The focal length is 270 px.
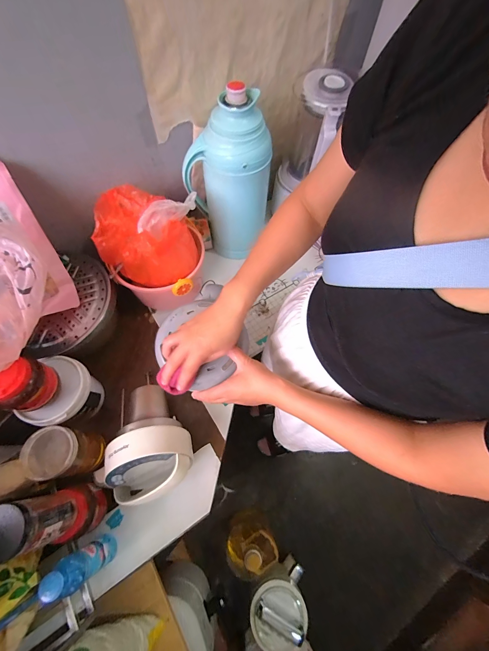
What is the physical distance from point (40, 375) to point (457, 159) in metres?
0.614

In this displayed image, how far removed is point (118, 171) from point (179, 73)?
227 millimetres

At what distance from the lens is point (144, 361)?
2.284 ft

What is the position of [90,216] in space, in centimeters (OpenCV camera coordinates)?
(-35.9, -25.5, 62.4)

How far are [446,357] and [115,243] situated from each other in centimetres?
57.7

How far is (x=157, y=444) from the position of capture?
457mm

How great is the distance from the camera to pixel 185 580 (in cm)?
86.2

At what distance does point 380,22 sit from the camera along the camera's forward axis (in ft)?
1.988

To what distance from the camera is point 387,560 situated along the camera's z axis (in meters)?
1.056

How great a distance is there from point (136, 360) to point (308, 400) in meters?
0.483

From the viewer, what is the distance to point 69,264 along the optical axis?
62.4 centimetres

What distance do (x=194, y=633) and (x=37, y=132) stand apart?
48.94 inches

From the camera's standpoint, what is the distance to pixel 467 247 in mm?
179

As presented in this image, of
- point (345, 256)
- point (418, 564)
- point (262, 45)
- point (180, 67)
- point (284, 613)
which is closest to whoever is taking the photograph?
point (345, 256)

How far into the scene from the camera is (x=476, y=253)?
0.176 metres

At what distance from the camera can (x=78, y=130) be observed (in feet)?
1.657

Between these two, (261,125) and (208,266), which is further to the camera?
(208,266)

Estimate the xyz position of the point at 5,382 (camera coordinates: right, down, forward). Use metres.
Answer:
(-0.371, 0.088, 0.416)

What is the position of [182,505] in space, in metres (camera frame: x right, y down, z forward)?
(-0.128, 0.370, 0.552)

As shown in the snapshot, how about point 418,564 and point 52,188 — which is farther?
point 418,564

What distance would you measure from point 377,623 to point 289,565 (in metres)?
0.377

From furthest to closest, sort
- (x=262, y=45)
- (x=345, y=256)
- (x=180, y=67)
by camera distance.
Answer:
(x=262, y=45), (x=180, y=67), (x=345, y=256)

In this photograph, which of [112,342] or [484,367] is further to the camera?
[112,342]
